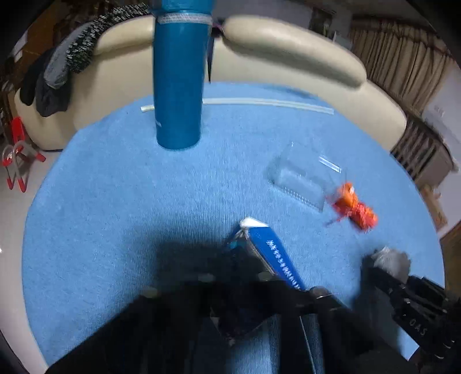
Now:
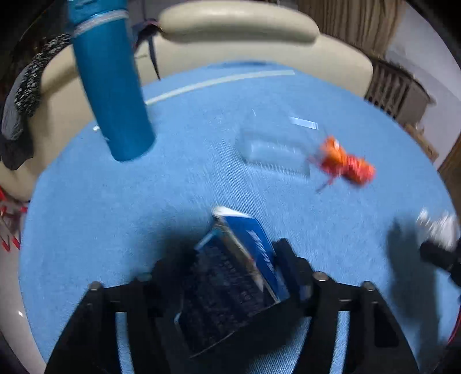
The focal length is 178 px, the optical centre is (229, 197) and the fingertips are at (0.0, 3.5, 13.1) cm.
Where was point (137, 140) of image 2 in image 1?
[185, 135]
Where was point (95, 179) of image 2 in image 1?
[135, 155]
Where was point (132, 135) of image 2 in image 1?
[183, 129]
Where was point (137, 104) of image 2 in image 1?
[196, 103]
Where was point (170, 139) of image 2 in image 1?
[214, 143]
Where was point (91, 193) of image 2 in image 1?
[129, 166]
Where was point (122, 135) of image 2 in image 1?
[173, 125]
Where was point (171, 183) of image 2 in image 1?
[208, 182]
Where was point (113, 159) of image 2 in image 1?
[157, 143]
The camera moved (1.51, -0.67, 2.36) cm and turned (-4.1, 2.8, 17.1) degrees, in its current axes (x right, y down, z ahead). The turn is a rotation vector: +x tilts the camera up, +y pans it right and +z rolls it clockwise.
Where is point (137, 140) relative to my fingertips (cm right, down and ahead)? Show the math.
Same point in image 1: (185, 135)
Lens distortion: too large to triangulate
Depth ≈ 17.1 cm
Right of the camera ≈ -10.2 cm
Down from the camera ≈ -6.3 cm
From the fingertips = (right, down, depth) − fingertips = (-10.2, -6.3, 17.1) − (0.0, 3.5, 13.1) = (-10.2, -9.8, 4.0) cm
Between the fingers? no
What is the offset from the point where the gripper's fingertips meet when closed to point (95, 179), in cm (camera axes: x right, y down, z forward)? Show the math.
Same point in image 1: (135, 155)
Lens distortion: too large to triangulate
Depth ≈ 15.1 cm
Right of the camera ≈ -14.6 cm
Down from the camera ≈ -2.0 cm
From the fingertips = (right, down, depth) − fingertips = (-14.6, -2.0, 15.1) − (0.0, 3.5, 13.1) = (-14.6, -5.5, 2.0) cm
Between the fingers? no
